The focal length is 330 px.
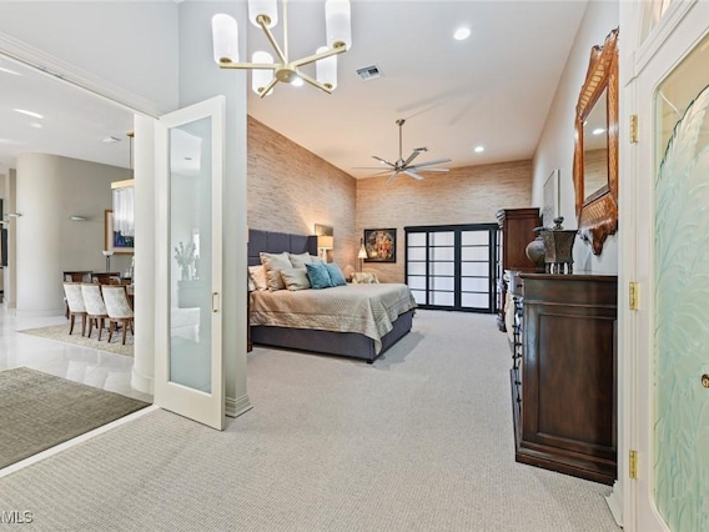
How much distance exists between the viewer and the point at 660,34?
1.27 m

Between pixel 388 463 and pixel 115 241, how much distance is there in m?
8.25

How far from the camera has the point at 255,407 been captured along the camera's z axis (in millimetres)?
2692

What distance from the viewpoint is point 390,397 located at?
9.62ft

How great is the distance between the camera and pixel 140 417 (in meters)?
2.50

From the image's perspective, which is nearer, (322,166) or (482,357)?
(482,357)

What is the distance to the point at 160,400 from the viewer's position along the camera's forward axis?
2668mm

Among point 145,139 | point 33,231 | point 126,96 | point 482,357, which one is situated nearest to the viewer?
point 126,96

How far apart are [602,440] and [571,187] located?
243 centimetres

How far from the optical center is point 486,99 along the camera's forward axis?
4.56m

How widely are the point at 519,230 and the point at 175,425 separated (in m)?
5.36

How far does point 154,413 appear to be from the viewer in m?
2.57

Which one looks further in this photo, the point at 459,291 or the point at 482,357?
the point at 459,291

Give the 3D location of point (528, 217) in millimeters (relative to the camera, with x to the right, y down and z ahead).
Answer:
(2806, -778, 5415)

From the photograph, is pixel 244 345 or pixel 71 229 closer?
pixel 244 345

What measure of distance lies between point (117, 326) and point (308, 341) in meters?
3.50

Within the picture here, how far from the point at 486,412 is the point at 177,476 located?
87.0 inches

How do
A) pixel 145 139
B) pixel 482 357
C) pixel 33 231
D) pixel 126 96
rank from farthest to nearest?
pixel 33 231 → pixel 482 357 → pixel 145 139 → pixel 126 96

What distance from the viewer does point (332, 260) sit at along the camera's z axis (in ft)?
24.7

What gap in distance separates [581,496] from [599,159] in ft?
7.04

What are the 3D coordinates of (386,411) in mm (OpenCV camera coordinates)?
(251, 1175, 2671)

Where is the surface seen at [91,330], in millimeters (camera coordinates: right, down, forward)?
(-4244, 1035, 5189)

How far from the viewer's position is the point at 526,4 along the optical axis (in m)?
2.84
